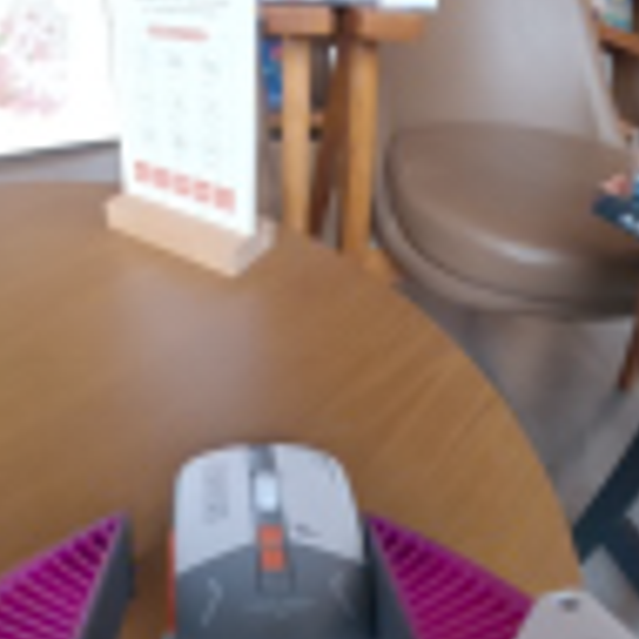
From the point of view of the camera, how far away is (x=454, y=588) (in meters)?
0.12

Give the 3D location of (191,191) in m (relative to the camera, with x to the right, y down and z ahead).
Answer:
(-0.075, -0.076, 0.337)

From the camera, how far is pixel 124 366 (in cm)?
26.9

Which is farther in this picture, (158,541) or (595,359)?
(595,359)

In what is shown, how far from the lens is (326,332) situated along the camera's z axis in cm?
30.1

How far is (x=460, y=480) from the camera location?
0.765ft

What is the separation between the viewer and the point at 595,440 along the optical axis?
1029 millimetres

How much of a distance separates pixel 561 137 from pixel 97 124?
0.74 metres

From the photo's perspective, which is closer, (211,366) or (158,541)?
(158,541)

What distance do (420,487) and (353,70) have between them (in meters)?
0.52

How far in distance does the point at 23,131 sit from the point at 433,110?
62.5 centimetres

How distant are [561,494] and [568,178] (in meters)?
0.52

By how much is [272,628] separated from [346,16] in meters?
0.59

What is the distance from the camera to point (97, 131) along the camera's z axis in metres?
0.71

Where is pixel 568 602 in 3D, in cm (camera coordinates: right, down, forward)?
(5.3, 5.8, 10.4)

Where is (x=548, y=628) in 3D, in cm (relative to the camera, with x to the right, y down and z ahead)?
(4.5, 5.9, 9.5)

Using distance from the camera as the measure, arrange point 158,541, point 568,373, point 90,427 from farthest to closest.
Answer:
1. point 568,373
2. point 90,427
3. point 158,541

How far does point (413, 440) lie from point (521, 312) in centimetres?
42.6

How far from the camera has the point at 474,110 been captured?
0.92 meters

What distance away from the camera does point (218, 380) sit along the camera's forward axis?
0.27 meters

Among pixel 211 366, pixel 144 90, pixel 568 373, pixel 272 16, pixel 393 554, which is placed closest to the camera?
pixel 393 554

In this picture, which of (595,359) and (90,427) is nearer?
(90,427)

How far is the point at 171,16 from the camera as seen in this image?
27.7cm
